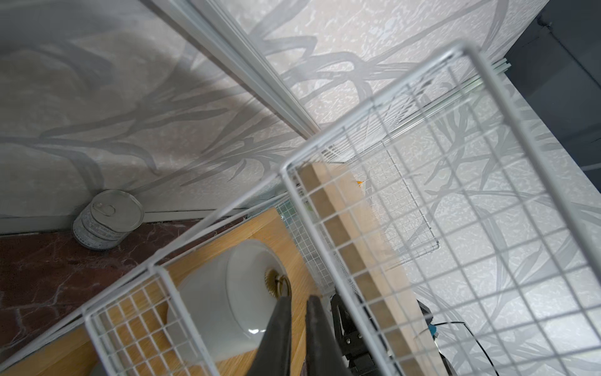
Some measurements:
Operator: Of point (441, 177) and point (146, 26), which lies nearer to the camera?
Robot: point (146, 26)
Operator: What's the extra depth of point (529, 350) beyond point (268, 307)? (in centimetres) Just the number.
Robot: 45.6
Operator: Can you tell if point (462, 27) is more than 100 centimetres away from the camera? True or false?
Robot: False
Operator: Does point (490, 47) lie beyond 30 centimetres of the camera? True or false?
Robot: True
Operator: need distance point (146, 26) to point (277, 288)
(in centimetres) Just the number.
Robot: 24.4
Operator: Point (441, 177) to point (268, 307), how far? (in centimetres) Just the number.
Robot: 76.0
Operator: depth from camera for point (277, 288)
(in centimetres) Just the number.
Robot: 17.5
